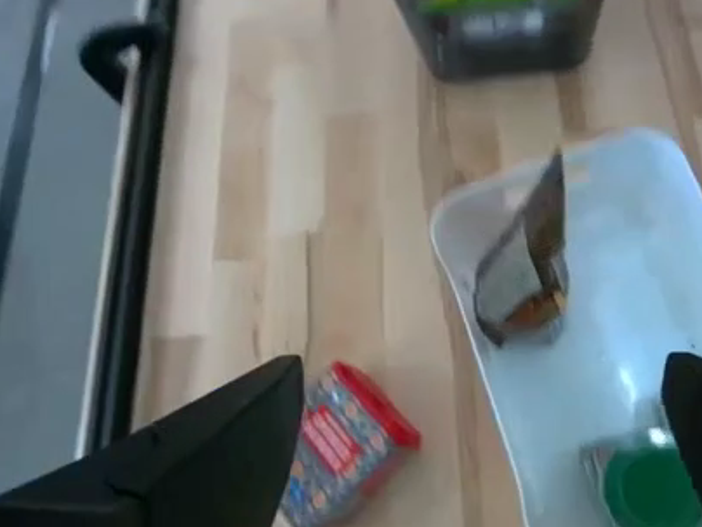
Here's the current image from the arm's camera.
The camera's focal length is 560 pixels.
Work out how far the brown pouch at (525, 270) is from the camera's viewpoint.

295 mm

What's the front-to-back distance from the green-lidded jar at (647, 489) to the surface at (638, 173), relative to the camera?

105 mm

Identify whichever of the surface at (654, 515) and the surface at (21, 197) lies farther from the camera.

the surface at (21, 197)

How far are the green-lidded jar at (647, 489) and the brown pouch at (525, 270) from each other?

127 mm

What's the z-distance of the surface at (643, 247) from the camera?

332 mm

